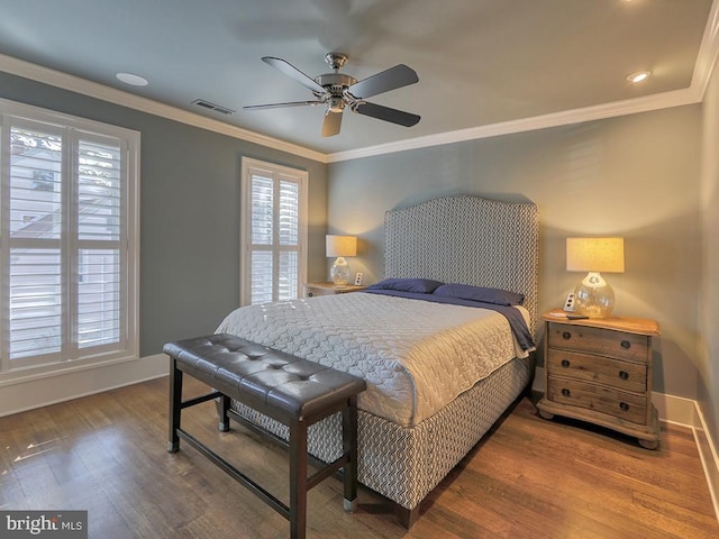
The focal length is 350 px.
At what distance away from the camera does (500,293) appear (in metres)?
3.33

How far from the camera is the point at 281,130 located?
407cm

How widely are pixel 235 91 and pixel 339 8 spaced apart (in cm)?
148

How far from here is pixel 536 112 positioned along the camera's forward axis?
328 centimetres

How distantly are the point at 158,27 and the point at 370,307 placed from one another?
2345mm

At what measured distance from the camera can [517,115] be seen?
3354 millimetres

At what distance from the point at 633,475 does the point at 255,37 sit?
355 centimetres

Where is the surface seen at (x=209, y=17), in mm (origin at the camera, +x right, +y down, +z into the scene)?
(-863, -1452, 2043)

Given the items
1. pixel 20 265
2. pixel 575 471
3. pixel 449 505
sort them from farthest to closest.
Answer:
pixel 20 265 > pixel 575 471 > pixel 449 505

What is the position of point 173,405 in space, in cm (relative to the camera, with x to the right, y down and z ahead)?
(-118, 87, 225)

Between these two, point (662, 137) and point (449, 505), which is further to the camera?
point (662, 137)

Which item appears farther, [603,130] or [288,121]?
[288,121]

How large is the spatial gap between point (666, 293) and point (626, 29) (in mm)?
2016

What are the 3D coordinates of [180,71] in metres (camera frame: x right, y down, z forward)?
(-1.36, -1.51, 2.70)

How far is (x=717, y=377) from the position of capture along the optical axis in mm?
2014

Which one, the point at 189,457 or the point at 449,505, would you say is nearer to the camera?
the point at 449,505

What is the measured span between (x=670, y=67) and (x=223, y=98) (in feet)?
11.3

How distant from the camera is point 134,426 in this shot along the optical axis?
8.49 feet

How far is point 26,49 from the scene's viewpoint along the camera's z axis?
2475 mm

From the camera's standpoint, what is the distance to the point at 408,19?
2.00 metres

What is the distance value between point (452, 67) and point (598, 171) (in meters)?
1.68

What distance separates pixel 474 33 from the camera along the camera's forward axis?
6.90 feet

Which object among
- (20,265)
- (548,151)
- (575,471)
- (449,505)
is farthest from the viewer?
(548,151)
